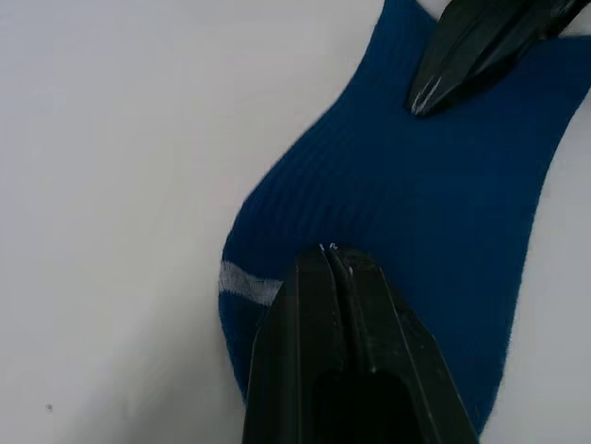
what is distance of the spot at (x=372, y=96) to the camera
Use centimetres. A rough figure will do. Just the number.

13

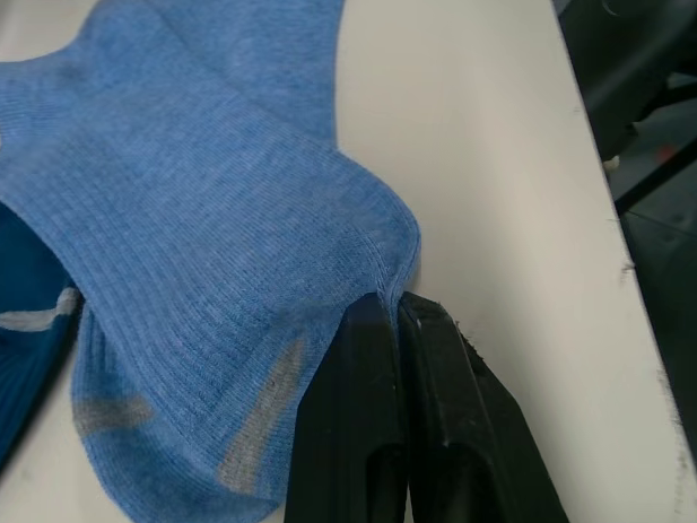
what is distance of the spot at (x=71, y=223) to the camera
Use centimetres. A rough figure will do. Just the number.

11

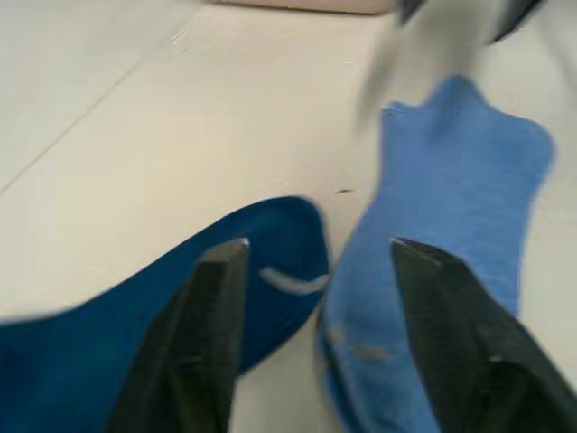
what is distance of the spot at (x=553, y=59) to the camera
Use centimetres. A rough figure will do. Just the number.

27

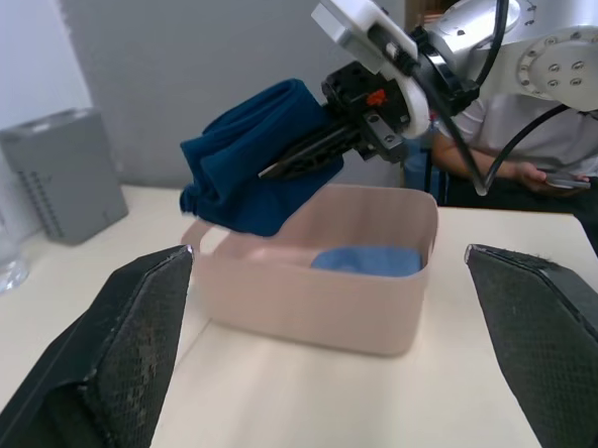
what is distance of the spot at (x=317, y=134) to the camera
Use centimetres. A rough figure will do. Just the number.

25

